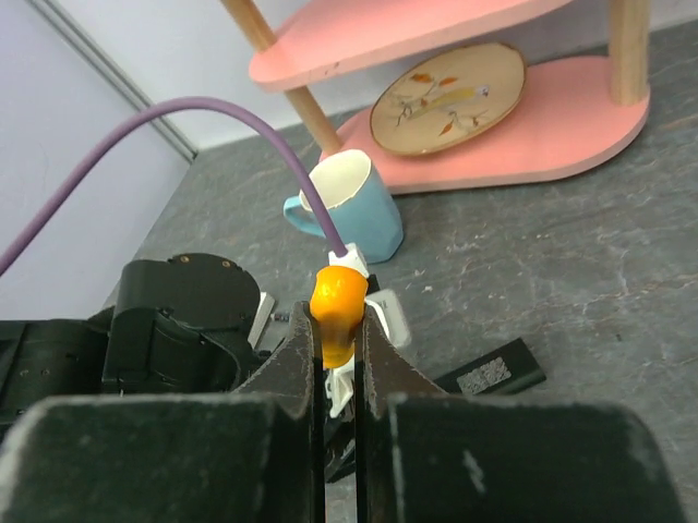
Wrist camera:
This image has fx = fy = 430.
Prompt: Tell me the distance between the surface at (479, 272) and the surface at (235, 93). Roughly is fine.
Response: Close to 61 cm.

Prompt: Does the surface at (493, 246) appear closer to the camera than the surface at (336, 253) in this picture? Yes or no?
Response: no

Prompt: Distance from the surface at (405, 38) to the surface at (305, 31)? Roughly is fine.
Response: About 17 cm.

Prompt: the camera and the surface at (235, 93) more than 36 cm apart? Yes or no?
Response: yes

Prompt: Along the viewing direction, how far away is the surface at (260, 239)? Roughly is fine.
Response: That's 63 cm.

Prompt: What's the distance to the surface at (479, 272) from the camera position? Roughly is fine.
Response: Roughly 42 cm from the viewpoint.

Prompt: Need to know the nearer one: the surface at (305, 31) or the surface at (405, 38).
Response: The surface at (405, 38) is the nearer one.

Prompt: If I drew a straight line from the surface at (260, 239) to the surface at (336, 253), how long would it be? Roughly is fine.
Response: Around 41 cm.

